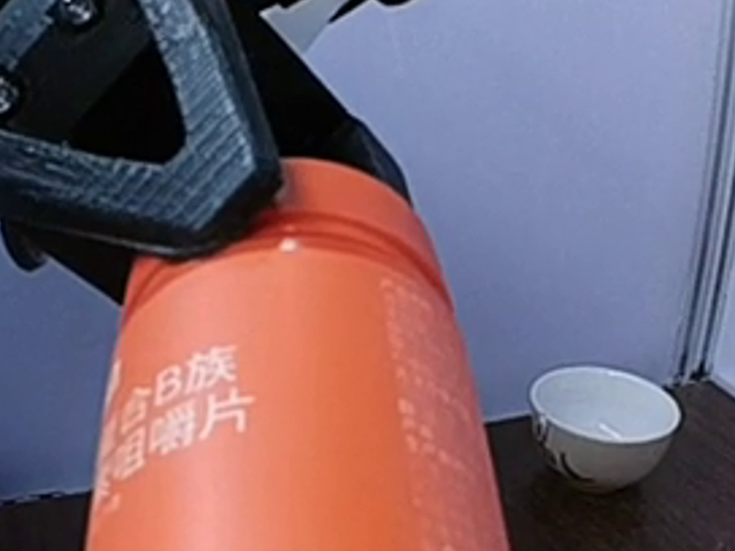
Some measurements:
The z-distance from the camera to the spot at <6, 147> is 14.3 centimeters.
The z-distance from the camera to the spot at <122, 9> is 15.2 centimeters.
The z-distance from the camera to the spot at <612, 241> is 84.3 centimeters.
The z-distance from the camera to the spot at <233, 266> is 11.5 centimeters.
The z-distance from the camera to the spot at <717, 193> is 85.6 centimeters.
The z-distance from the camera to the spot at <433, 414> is 10.3 centimeters.
